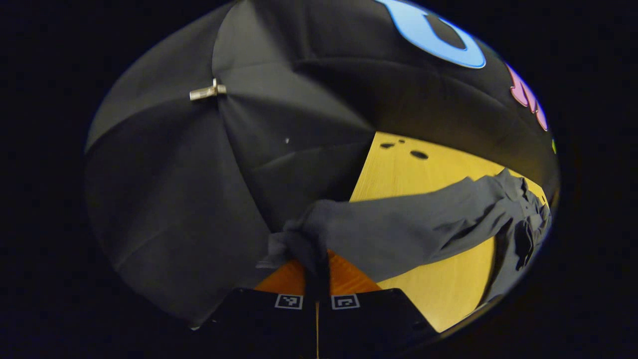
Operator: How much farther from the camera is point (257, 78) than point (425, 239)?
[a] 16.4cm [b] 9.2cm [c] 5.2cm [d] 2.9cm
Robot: [a]
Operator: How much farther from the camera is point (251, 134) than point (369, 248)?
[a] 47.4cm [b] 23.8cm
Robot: [b]
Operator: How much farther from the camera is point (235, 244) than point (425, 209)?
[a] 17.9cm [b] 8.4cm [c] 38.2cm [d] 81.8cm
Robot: [a]
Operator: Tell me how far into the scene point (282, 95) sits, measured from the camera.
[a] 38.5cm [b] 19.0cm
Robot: [a]
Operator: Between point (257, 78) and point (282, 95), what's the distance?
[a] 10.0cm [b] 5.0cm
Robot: [a]
